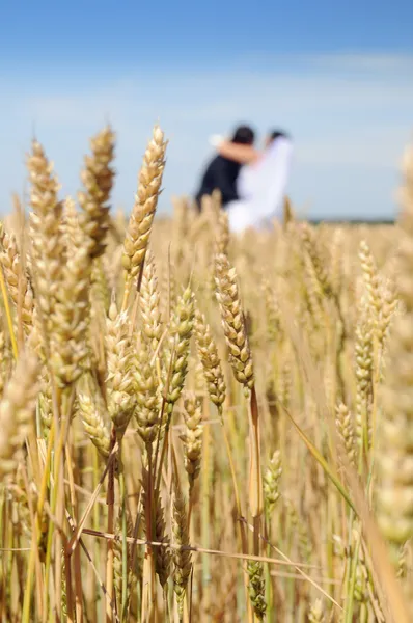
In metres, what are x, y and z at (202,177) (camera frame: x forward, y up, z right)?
(10.48, 2.08, -0.06)

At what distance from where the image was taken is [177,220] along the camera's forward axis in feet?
8.72

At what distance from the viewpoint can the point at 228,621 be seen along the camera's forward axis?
51.7 inches

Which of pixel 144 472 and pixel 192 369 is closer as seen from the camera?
pixel 144 472

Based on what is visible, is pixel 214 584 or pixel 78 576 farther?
pixel 214 584

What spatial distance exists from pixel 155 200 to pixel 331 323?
108cm

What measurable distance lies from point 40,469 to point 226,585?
2.63 ft

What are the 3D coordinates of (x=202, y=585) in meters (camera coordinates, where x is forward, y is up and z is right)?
(1.35, -0.55, -0.01)

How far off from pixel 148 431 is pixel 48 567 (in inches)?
6.0

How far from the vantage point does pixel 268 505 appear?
1.00 m

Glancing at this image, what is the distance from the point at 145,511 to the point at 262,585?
21 centimetres

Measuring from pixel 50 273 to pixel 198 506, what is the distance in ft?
4.13

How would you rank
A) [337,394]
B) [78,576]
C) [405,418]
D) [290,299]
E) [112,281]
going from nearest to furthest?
[405,418], [78,576], [112,281], [337,394], [290,299]

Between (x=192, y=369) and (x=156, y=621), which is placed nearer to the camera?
(x=156, y=621)

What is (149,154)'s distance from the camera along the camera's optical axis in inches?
27.4

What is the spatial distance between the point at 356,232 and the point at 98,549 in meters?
5.08

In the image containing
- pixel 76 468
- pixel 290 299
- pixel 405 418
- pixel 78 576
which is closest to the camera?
pixel 405 418

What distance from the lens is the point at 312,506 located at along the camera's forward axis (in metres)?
1.63

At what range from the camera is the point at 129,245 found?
2.26ft

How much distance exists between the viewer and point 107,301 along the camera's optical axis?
135 cm

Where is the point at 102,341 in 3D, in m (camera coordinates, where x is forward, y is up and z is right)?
(1.08, -0.05, -0.17)

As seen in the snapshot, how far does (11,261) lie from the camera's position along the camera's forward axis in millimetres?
669

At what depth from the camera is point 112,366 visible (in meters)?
0.63
